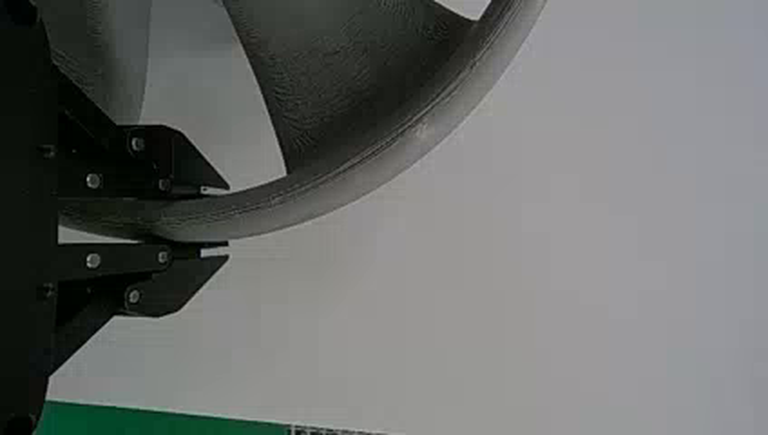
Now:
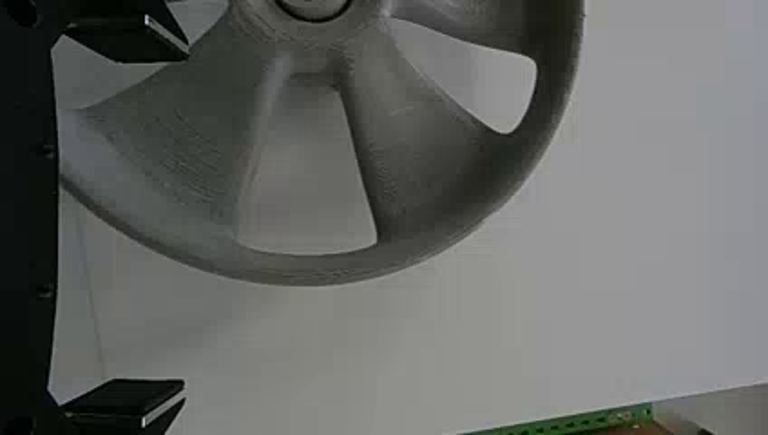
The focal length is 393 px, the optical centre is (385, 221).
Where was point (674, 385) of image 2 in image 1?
out of view
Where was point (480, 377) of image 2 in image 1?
[364, 375]
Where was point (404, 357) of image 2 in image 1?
[286, 333]
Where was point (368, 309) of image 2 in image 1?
[258, 271]
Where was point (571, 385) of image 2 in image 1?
[464, 410]
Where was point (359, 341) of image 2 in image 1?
[242, 303]
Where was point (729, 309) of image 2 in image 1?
[673, 371]
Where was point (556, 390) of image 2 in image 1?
[446, 412]
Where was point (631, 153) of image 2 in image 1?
[593, 163]
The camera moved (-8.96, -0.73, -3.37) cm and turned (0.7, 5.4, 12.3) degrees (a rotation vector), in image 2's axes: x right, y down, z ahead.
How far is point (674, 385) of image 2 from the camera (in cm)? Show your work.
In image 1: out of view, so can't triangulate
Depth by eye: about 30.9 cm
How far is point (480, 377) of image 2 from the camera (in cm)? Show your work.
In image 1: (364, 375)
Lens distortion: small
With the camera's turn undone = (364, 375) rotated by (-0.7, -5.4, -12.3) degrees = (361, 386)
Disparity in x = 361 - 480 = -119 px
Pixels from centre = 361 - 385 = -24 px
Depth = (focal length * move right - pixels from centre * move ahead) / disparity = (393 * (-8.96) - (-24) * (-3.37)) / (-119) = (-3521.28 - 80.88) / (-119) = -3602.16 / (-119) = 30.3 cm
